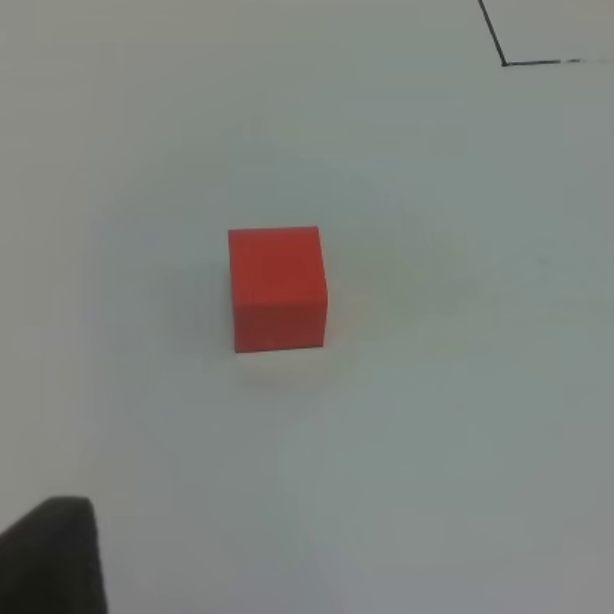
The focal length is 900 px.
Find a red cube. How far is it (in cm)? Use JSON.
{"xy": [278, 288], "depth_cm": 35.4}
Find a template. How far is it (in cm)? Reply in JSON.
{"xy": [580, 21], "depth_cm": 53.5}
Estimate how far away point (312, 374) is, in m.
0.385
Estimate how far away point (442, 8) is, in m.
0.532
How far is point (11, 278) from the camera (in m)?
0.402
